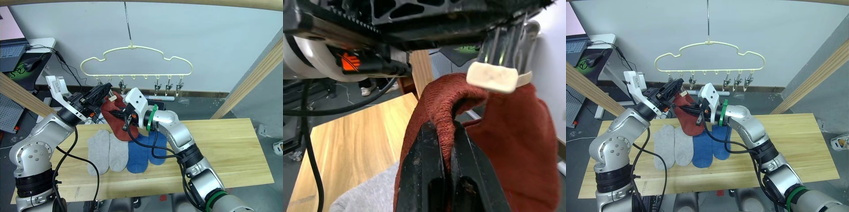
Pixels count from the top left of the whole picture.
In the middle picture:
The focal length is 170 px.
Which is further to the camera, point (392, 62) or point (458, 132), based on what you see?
point (392, 62)

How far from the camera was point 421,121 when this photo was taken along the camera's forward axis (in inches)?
3.66

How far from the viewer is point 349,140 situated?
0.393 m

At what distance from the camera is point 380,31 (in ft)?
0.311

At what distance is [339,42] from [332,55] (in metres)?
0.024

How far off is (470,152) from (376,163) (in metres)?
0.298

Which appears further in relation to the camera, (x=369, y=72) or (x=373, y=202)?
(x=373, y=202)

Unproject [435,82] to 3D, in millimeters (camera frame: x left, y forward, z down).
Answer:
(-7, 107, -14)

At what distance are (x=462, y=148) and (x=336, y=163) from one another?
0.350 m

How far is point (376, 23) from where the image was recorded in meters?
0.087

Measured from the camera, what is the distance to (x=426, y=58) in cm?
42.2

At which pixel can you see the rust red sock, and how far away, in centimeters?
[438, 106], 7.9 centimeters

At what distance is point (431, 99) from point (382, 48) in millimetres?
44

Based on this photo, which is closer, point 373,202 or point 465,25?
point 465,25

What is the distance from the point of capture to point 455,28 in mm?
81

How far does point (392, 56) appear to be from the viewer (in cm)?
11.0

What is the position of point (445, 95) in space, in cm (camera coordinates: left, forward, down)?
(-1.0, 8.1, -0.4)

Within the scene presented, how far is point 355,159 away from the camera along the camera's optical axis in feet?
1.126
